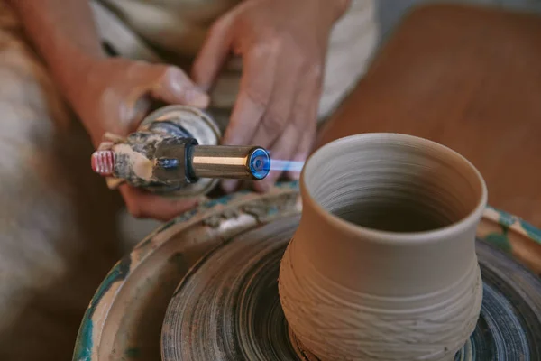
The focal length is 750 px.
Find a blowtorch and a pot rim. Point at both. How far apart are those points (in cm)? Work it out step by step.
Blowtorch: at (176, 154), depth ~ 48.5 cm
Pot rim: at (389, 234), depth ~ 38.0 cm
Offset in the image plane ~ 12.8 cm
Depth offset = 48.5 - 38.0 = 10.5 cm
Total distance = sqrt(offset in the image plane**2 + depth offset**2) = sqrt(12.8**2 + 10.5**2) = 16.6 cm
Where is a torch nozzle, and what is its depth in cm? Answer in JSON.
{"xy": [229, 161], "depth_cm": 46.0}
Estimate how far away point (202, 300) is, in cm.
47.6
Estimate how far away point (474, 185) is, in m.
0.41
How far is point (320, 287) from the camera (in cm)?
40.7
